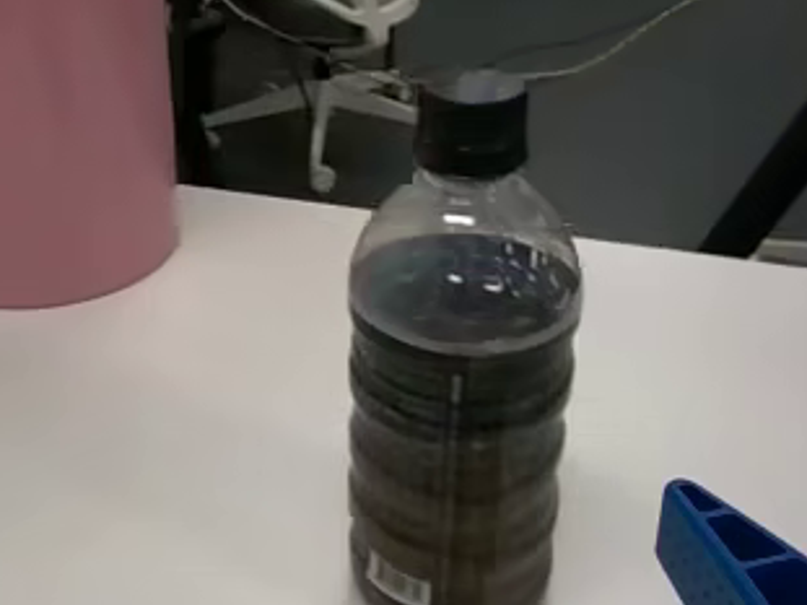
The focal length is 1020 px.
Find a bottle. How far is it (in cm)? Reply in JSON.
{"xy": [463, 408], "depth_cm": 28.5}
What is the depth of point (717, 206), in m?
2.433
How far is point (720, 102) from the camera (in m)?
2.999
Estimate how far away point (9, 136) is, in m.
0.482
